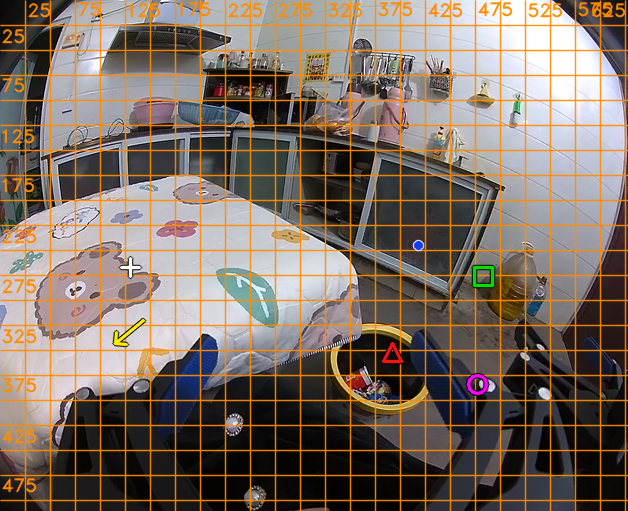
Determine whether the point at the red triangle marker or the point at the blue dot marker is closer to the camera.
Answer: point at the red triangle marker
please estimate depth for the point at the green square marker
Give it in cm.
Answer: 144.9
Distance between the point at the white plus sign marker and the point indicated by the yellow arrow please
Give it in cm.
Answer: 14.4
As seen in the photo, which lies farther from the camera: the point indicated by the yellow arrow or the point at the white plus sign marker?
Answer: point at the white plus sign marker
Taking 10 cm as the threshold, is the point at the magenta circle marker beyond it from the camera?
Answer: No
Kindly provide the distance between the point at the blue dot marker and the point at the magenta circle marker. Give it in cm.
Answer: 122.4
